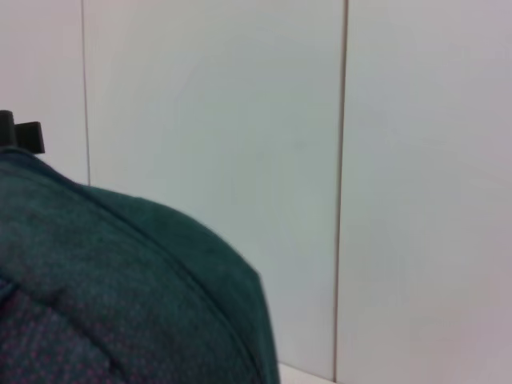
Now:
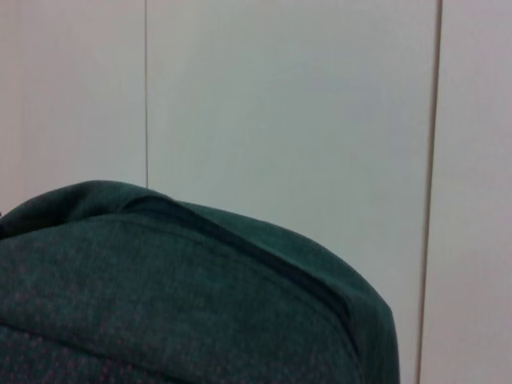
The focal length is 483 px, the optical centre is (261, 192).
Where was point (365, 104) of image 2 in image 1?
[283, 56]
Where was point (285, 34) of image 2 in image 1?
out of view
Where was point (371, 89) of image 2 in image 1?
[288, 42]
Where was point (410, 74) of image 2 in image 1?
[319, 28]
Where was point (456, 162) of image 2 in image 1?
[357, 103]
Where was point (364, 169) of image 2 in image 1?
[284, 114]
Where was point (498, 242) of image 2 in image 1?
[390, 168]
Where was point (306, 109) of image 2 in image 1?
[232, 63]
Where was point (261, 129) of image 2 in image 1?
[193, 83]
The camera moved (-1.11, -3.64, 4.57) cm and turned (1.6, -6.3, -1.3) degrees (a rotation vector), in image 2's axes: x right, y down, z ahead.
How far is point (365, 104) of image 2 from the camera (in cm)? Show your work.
In image 1: (283, 56)
Lens distortion: small
Corrected for the turn = (283, 56) rotated by (-1.6, 6.3, 1.3) degrees = (339, 70)
Shift in y = 70 − 104 = -34 px
Pixels from centre = 70 − 192 = -122 px
Depth = (focal length × move down − pixels from centre × move ahead) ÷ shift = (483 × (-3.64) − (-122) × 4.57) ÷ (-34) = (-1758.12 − (-557.54)) ÷ (-34) = -1200.58 ÷ (-34) = 35.3 cm
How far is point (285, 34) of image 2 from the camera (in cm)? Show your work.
In image 1: out of view, so can't triangulate
Depth by eye ≈ 40.7 cm
